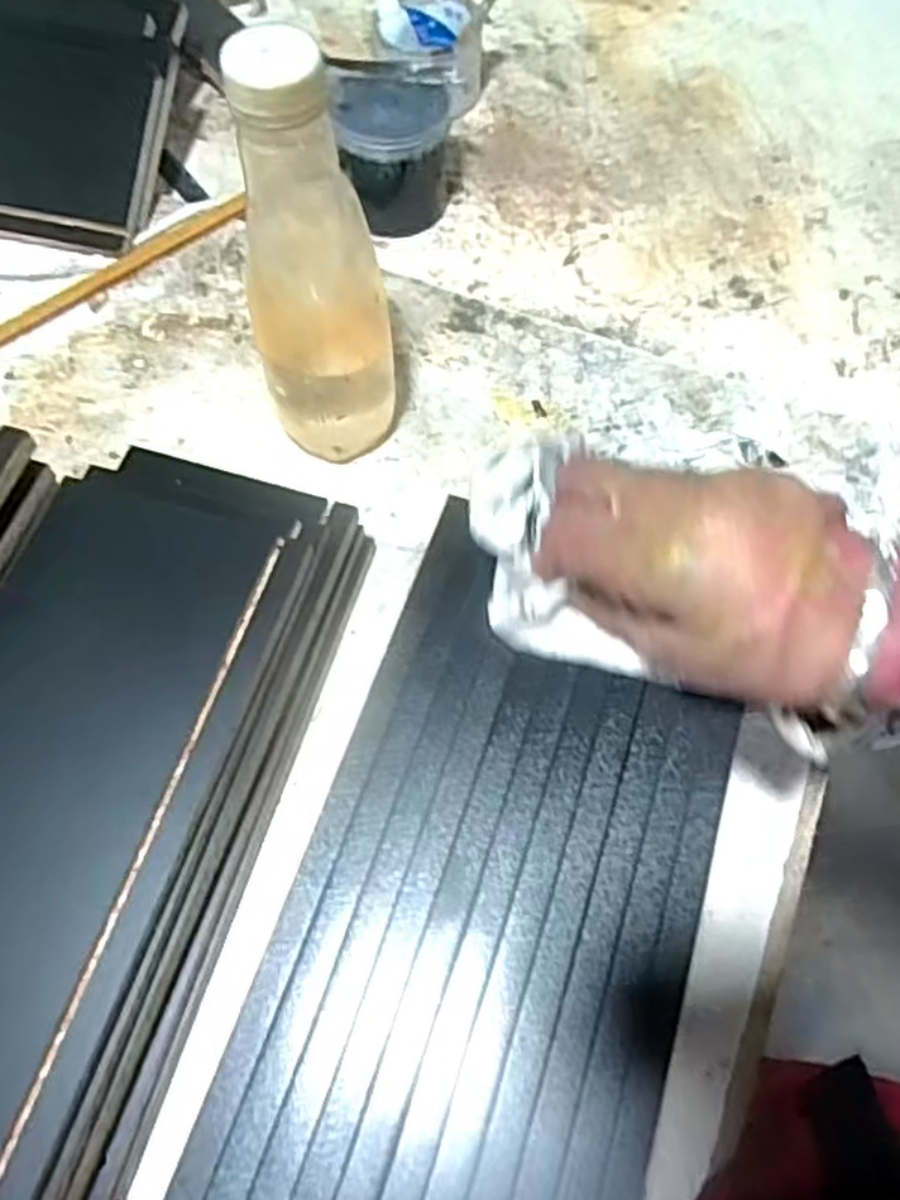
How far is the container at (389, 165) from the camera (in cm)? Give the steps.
Edges: (389, 75), (389, 238)
Actual size ≈ 11.5 cm
Size in the image = 238 - 75 = 163 px
Focal length ≈ 860 px
Depth = focal length * actual size / size in the image = 860 * 11.5 / 163 = 60.7 cm
